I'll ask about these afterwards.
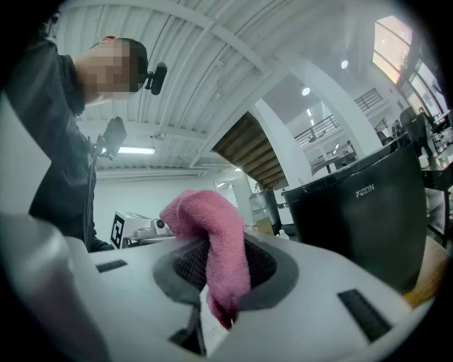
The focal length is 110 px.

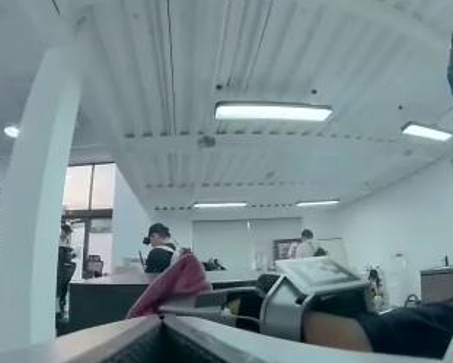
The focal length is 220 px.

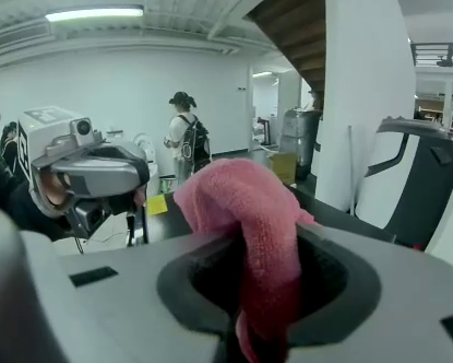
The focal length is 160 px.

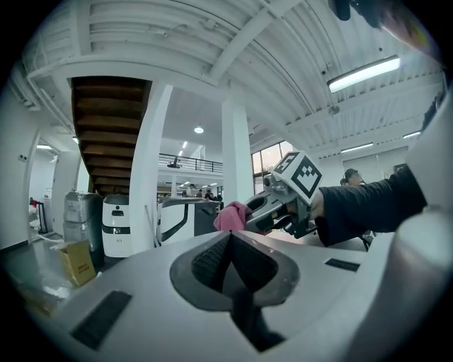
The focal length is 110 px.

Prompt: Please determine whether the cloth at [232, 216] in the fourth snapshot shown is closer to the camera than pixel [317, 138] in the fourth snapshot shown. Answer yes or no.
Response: Yes.

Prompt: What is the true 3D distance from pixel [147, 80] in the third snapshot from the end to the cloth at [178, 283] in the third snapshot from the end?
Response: ~225 cm

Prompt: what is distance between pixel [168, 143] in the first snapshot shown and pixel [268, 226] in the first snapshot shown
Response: About 292 cm apart.

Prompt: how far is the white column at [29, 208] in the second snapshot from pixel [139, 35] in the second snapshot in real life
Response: approx 157 cm

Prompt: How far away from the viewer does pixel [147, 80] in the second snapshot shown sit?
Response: It's roughly 203 cm from the lens.

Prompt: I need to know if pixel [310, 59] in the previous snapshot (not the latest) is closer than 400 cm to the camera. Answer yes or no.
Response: Yes.

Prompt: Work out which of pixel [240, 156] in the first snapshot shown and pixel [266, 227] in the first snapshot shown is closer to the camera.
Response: Looks like pixel [266, 227] in the first snapshot shown.

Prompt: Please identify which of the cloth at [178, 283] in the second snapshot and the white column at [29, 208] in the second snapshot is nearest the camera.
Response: Pretty sure it's the cloth.

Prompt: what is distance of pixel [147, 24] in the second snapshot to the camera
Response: 149 cm, roughly.

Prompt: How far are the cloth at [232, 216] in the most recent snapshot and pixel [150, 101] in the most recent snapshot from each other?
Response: roughly 138 cm

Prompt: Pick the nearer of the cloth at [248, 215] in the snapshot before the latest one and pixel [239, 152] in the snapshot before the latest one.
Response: The cloth at [248, 215] in the snapshot before the latest one, it seems.

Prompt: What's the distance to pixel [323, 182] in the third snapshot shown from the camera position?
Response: Around 117 cm.

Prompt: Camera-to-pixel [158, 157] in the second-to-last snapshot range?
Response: Somewhere near 342 cm.

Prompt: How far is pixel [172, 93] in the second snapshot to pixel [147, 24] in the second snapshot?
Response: Best guess: 83 cm.

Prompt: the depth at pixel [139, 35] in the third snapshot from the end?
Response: Approximately 156 cm.

